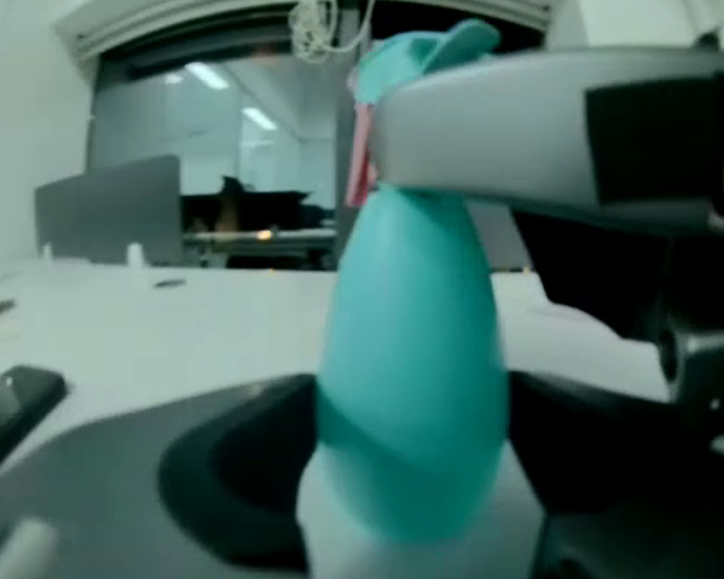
1. dist point (619, 382) to point (534, 87)?
Options: 21.8 centimetres | 31.3 centimetres
21.8 centimetres
2. dist point (612, 37) to point (430, 330)?
Options: 274.8 centimetres | 183.1 centimetres | 122.0 centimetres | 412.3 centimetres
122.0 centimetres
3. dist point (345, 326) to point (475, 392)?
Options: 4.1 centimetres | 7.8 centimetres
4.1 centimetres
4. Which one is farther, camera-wise: point (619, 382) or point (534, 87)?
Options: point (619, 382) | point (534, 87)
point (619, 382)
5. please estimate depth for point (345, 326)
Options: 3.6 centimetres | 7.7 centimetres
7.7 centimetres
6. i need the depth for point (421, 293)
Options: 6.5 centimetres | 3.6 centimetres
6.5 centimetres
7. Depth of point (430, 330) from the viewer?
Options: 2.2 centimetres | 1.3 centimetres | 6.5 centimetres | 3.8 centimetres
6.5 centimetres
8. quick q: point (612, 37) farther from cam than point (475, 392)?
Options: Yes | No
Yes
